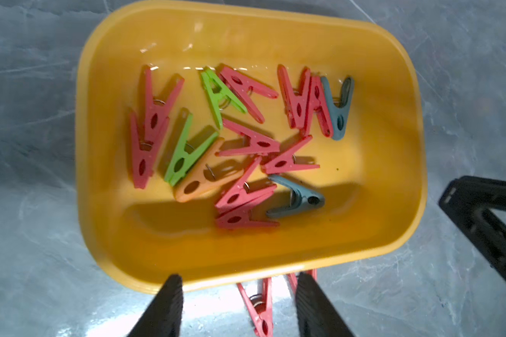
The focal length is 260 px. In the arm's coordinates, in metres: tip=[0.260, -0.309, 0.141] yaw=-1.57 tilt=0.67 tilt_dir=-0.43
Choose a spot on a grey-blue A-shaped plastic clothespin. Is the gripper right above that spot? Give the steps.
Grey-blue A-shaped plastic clothespin: pixel (306, 200)
Where the gripper would land: (197, 227)
Error right in the picture ≈ 0.095 m
Error up in the picture ≈ 0.019 m
Picture right, in the arm's axes = (cos(yaw), sin(yaw)) = (cos(-1.57), sin(-1.57)) = (0.001, -1.000)
Picture up, in the arm's axes = (-sin(yaw), cos(yaw)) = (1.000, 0.001)
Move = error right × picture right + error up × picture up = 0.095 × (0.001, -1.000) + 0.019 × (1.000, 0.001) = (0.019, -0.095) m
New position = tip + move = (0.260, -0.309) + (0.019, -0.095) = (0.279, -0.404) m
Distance to move = √(0.019² + (-0.095)²) = 0.097 m
Lined up (within 0.02 m)? 0.097 ≥ 0.02, so no
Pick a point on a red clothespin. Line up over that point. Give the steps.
Red clothespin: pixel (237, 80)
Where the gripper would land: (197, 227)
Error right in the picture ≈ 0.031 m
Error up in the picture ≈ 0.118 m
Picture right, in the arm's axes = (cos(yaw), sin(yaw)) = (cos(-1.57), sin(-1.57)) = (0.001, -1.000)
Picture up, in the arm's axes = (-sin(yaw), cos(yaw)) = (1.000, 0.001)
Move = error right × picture right + error up × picture up = 0.031 × (0.001, -1.000) + 0.118 × (1.000, 0.001) = (0.118, -0.031) m
New position = tip + move = (0.260, -0.309) + (0.118, -0.031) = (0.378, -0.340) m
Distance to move = √(0.118² + (-0.031)²) = 0.122 m
Lined up before moving (within 0.02 m)? 0.122 ≥ 0.02, so no
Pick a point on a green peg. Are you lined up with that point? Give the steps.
Green peg: pixel (211, 78)
Where the gripper would land: (197, 227)
Error right in the picture ≈ 0.008 m
Error up in the picture ≈ 0.117 m
Picture right, in the arm's axes = (cos(yaw), sin(yaw)) = (cos(-1.57), sin(-1.57)) = (0.001, -1.000)
Picture up, in the arm's axes = (-sin(yaw), cos(yaw)) = (1.000, 0.001)
Move = error right × picture right + error up × picture up = 0.008 × (0.001, -1.000) + 0.117 × (1.000, 0.001) = (0.117, -0.008) m
New position = tip + move = (0.260, -0.309) + (0.117, -0.008) = (0.377, -0.317) m
Distance to move = √(0.117² + (-0.008)²) = 0.117 m
Lined up (within 0.02 m)? 0.117 ≥ 0.02, so no
